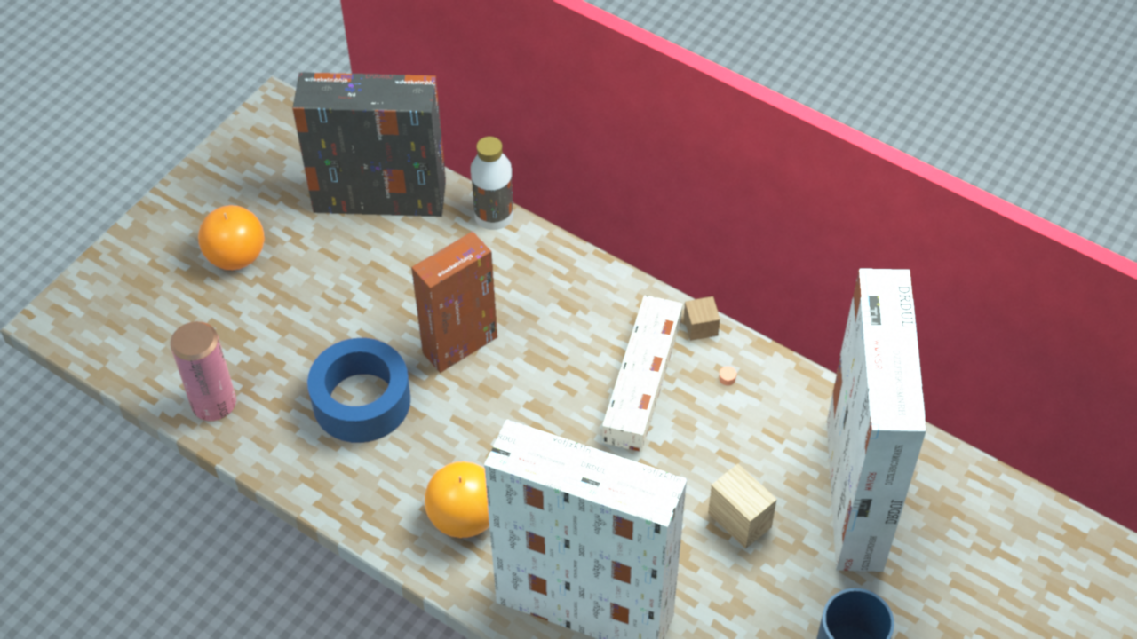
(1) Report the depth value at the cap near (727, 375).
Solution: 2.04 metres or so.
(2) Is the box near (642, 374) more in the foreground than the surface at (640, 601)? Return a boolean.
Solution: false
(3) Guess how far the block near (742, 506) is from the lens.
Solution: 1.88 metres, roughly.
